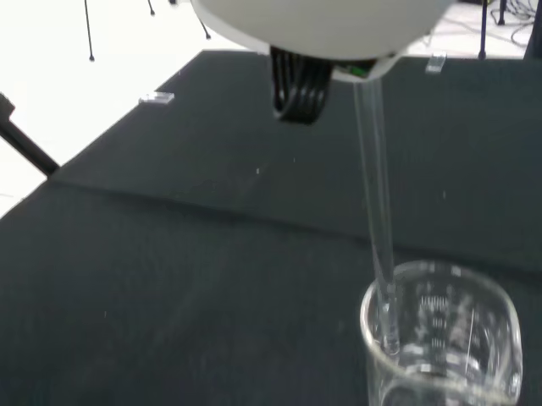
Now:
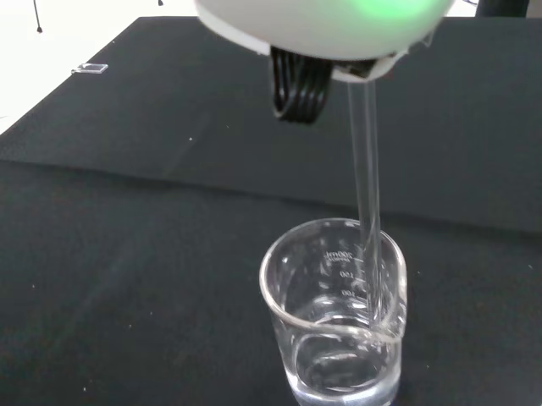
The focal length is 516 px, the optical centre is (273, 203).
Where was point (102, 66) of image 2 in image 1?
[168, 96]
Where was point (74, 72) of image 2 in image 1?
[141, 101]
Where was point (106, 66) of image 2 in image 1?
[172, 96]
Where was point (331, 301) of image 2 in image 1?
[420, 349]
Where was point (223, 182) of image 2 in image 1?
[293, 217]
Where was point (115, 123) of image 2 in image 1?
[183, 153]
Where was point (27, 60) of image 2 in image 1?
[78, 86]
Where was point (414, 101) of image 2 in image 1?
[488, 143]
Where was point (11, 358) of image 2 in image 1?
[83, 386]
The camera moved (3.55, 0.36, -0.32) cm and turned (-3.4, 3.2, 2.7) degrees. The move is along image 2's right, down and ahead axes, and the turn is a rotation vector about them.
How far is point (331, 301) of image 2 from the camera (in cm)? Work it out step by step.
Same point in image 1: (420, 349)
Lens distortion: small
Without the rotation = (420, 349) rotated by (3.4, -3.2, -2.7) degrees = (393, 308)
Parallax in x = 393 - 331 = 62 px
Pixels from centre = 393 - 273 = 120 px
Depth = (focal length · move right - pixels from centre · move ahead) / parallax = (516 · 3.55 - 120 · (-0.32)) / 62 = (1831.8 - (-38.4)) / 62 = 1870.2 / 62 = 30.2 cm
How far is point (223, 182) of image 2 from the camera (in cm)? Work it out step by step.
Same point in image 1: (293, 217)
Lens distortion: small
Without the rotation = (293, 217) rotated by (3.4, -3.2, -2.7) degrees = (264, 186)
Parallax in x = 264 - 223 = 41 px
Pixels from centre = 264 - 273 = -9 px
Depth = (focal length · move right - pixels from centre · move ahead) / parallax = (516 · 3.55 - (-9) · (-0.32)) / 41 = (1831.8 - 2.88) / 41 = 1828.92 / 41 = 44.6 cm
